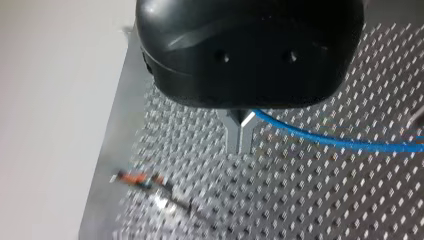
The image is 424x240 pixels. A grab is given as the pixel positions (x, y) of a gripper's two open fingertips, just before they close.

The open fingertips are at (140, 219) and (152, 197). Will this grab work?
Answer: No

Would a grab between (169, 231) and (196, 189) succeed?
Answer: No

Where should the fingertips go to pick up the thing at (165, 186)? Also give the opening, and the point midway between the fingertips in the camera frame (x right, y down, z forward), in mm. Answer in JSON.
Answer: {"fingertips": [[146, 202], [163, 169]], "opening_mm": 45, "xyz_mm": [-74, 69, 373]}

